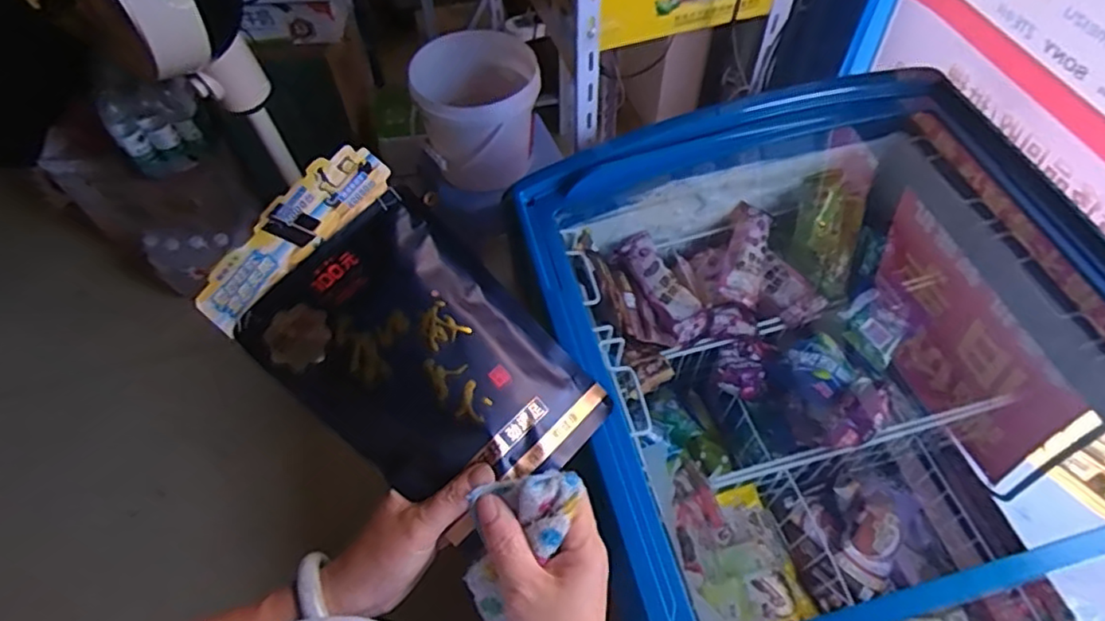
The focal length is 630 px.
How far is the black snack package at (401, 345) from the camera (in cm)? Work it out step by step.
Edges: (280, 195), (554, 469)
Physical size ~ 27.0 cm
Size in pixels = sqrt((554 - 280)**2 + (469 - 195)**2) = 387 px
Distance = focal length * physical size / size in pixels = 630 * 27.0 / 387 = 44.0 cm
